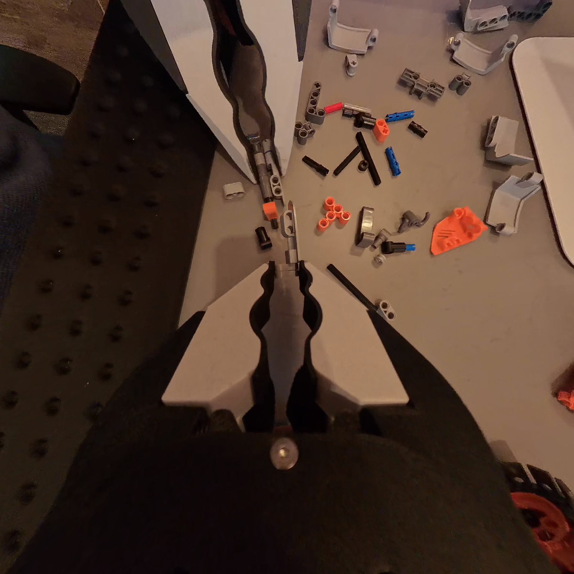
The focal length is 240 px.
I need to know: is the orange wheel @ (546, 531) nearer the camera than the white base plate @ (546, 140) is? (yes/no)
yes
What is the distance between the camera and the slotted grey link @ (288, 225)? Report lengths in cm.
about 14.5 centimeters
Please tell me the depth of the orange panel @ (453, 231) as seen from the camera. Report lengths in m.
about 0.188 meters
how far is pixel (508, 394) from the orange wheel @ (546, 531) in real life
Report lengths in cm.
about 7.1 centimeters
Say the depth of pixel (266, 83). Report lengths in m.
about 0.137 meters
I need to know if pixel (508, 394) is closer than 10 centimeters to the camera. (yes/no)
no
